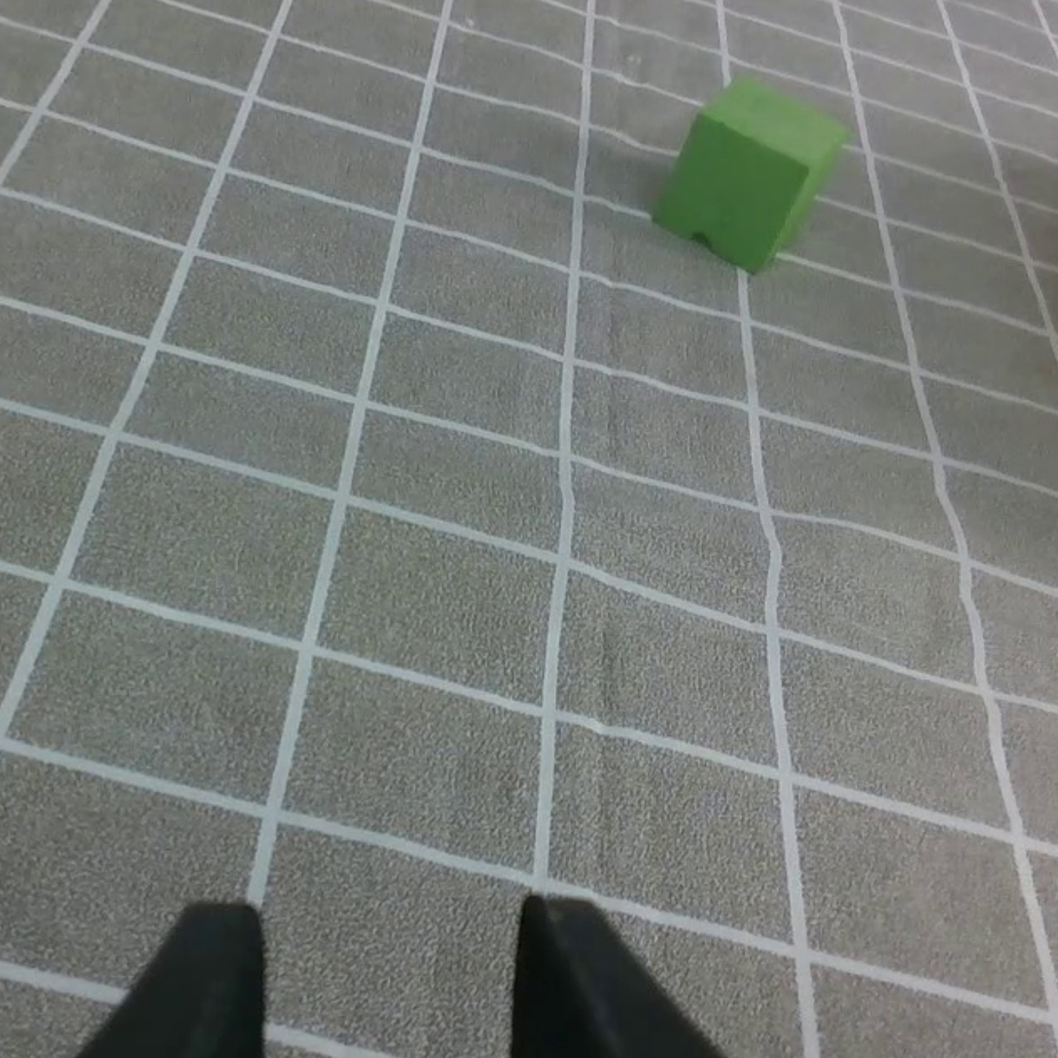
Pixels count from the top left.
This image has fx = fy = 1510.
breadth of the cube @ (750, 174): 1.5 in.
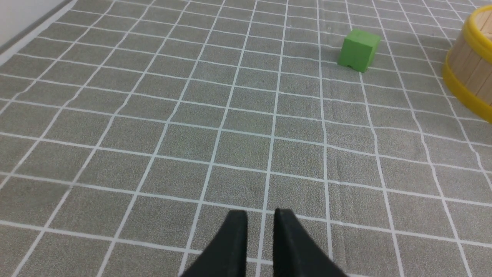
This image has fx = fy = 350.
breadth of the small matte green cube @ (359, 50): 1.5 in.
